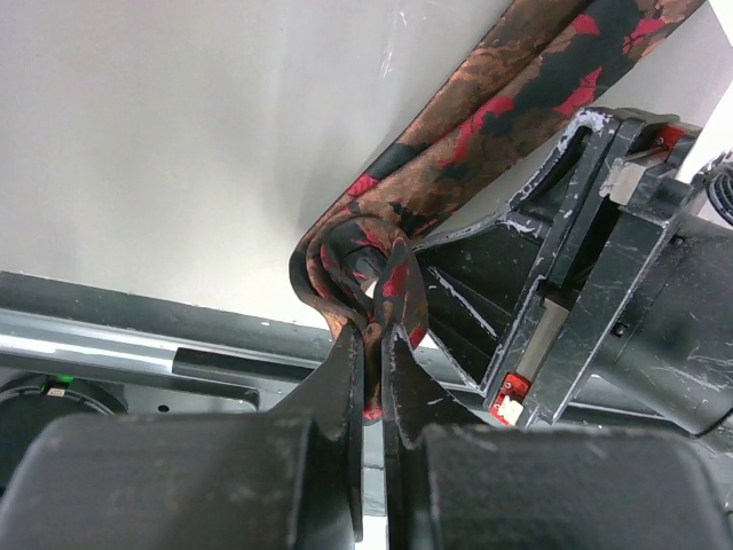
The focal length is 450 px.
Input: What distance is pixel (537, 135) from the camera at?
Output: Pixel (537, 135) sits about 18.1 cm away.
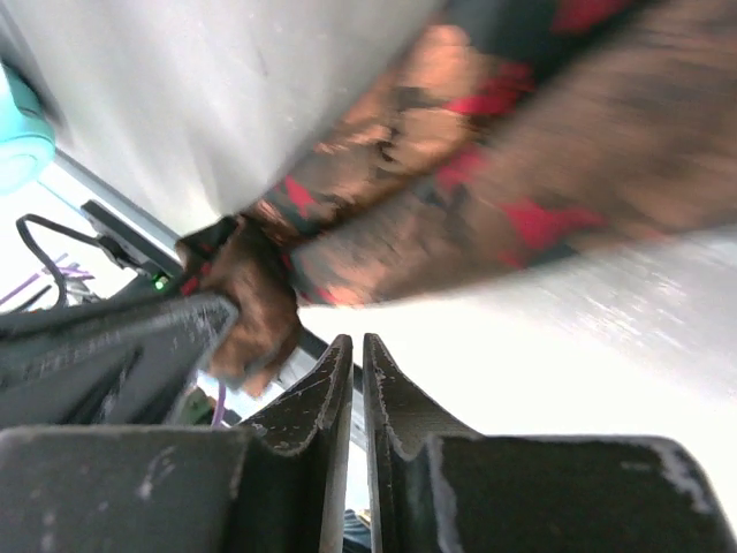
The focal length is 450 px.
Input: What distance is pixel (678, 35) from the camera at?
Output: Pixel (678, 35) sits about 6.0 cm away.
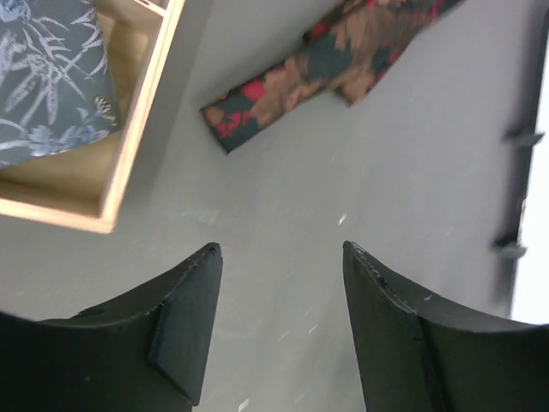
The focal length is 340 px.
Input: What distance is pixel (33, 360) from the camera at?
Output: Pixel (33, 360) sits about 4.3 cm away.
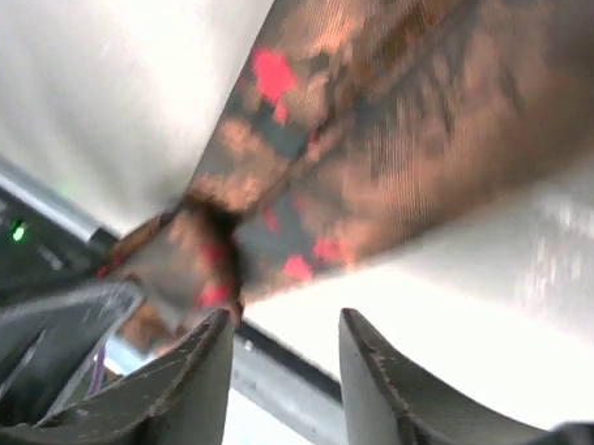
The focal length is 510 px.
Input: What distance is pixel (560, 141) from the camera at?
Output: Pixel (560, 141) sits about 8.2 cm away.
